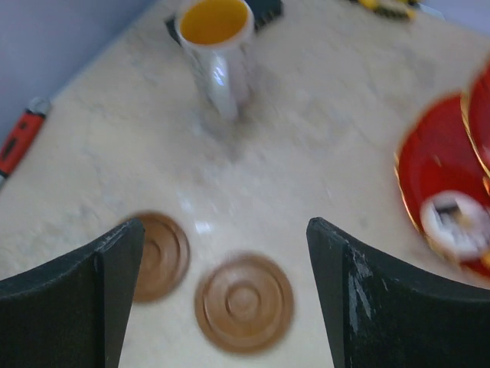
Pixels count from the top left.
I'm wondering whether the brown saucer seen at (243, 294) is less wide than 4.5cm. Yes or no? No.
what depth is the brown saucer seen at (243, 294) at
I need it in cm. 37.6cm.
